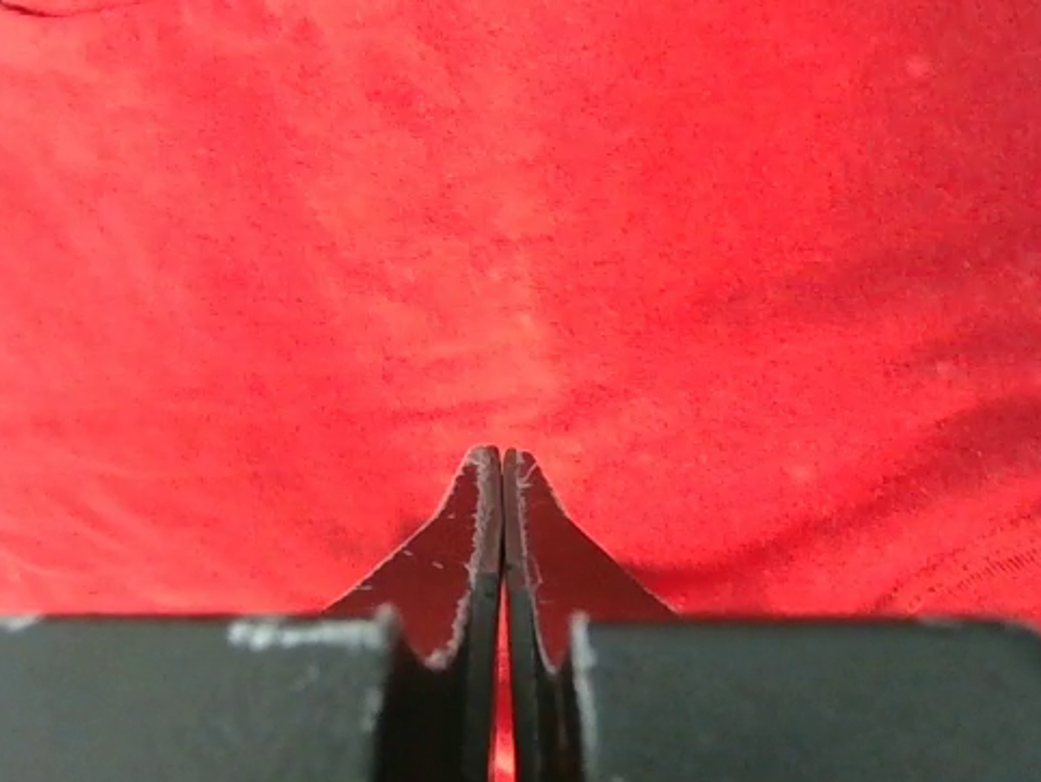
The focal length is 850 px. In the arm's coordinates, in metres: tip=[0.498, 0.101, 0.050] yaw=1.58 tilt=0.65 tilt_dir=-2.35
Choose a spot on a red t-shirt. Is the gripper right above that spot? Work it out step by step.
Red t-shirt: at (726, 171)
Going straight down, the gripper lands at: (583, 384)
Error right in the image ≈ 0.026 m
Error up in the image ≈ 0.048 m
Image right, in the arm's axes = (cos(yaw), sin(yaw)) = (cos(1.58), sin(1.58)) = (-0.009, 1.000)
Image up, in the arm's axes = (-sin(yaw), cos(yaw)) = (-1.000, -0.009)
Move = error right · image right + error up · image up = 0.026 · (-0.009, 1.000) + 0.048 · (-1.000, -0.009) = (-0.048, 0.026) m
Target = tip + move = (0.498, 0.101) + (-0.048, 0.026) = (0.450, 0.127) m
Length of the move = √((-0.048)² + 0.026²) = 0.055 m
Lined up (within 0.02 m)? 0.055 ≥ 0.02, so no
